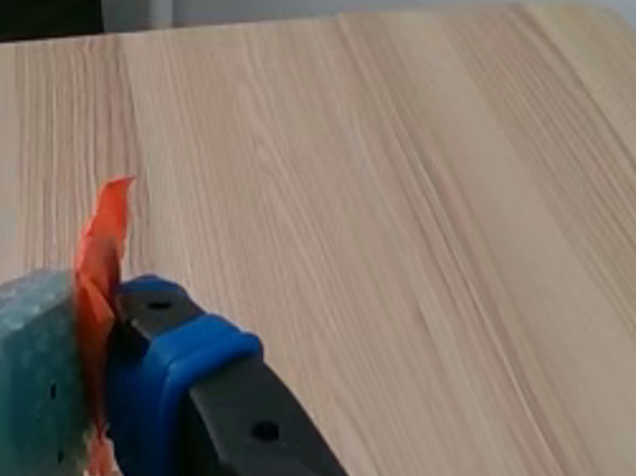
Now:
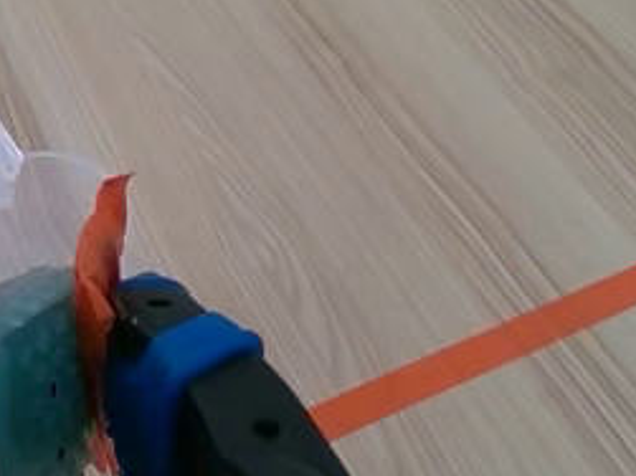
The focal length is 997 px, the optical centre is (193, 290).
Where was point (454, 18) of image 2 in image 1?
out of view
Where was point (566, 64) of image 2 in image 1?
out of view
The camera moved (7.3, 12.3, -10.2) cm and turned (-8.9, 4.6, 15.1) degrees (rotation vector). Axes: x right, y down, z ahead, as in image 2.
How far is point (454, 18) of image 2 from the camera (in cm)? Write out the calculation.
Same point in image 1: out of view, so can't triangulate
Depth by eye ≈ 60.1 cm
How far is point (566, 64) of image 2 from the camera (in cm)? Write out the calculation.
Same point in image 1: out of view, so can't triangulate
Depth by eye ≈ 57.0 cm
